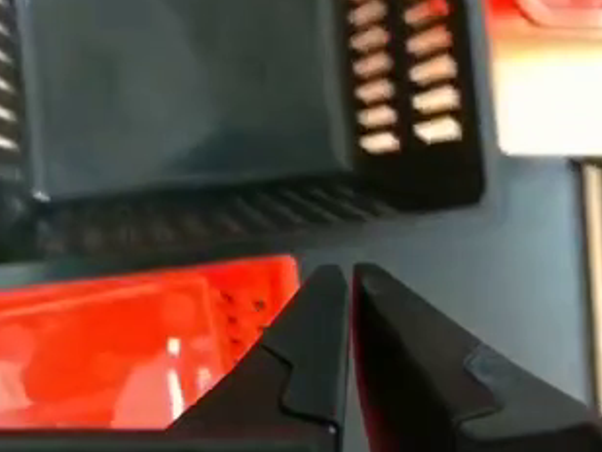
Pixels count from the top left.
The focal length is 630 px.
Find the real distance, not the image one, between the point at [59, 12] and the point at [480, 256]. (Unit: metres)
=> roughly 0.168 meters
Work out how far the point at [135, 98] is from the camera's viewpoint. (Unit: metres)
=> roughly 0.173 meters
Depth-wise, how much farther is the point at [480, 256] than the point at [86, 166] in metres?
=> roughly 0.074 meters
How far back from the lens is the point at [456, 439] in metres?
=> roughly 0.062 meters
Say the depth of the point at [0, 47]. (Unit: metres)
=> roughly 0.153 meters
the camera and the point at [59, 12] less than 0.33 meters apart? Reply YES or NO.
=> YES
